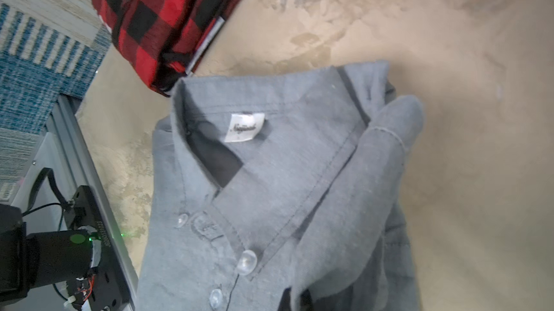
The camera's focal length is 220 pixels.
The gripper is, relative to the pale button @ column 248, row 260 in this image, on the right.
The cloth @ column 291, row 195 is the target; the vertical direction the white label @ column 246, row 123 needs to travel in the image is down.
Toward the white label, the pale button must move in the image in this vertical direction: up.
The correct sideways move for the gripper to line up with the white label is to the left.
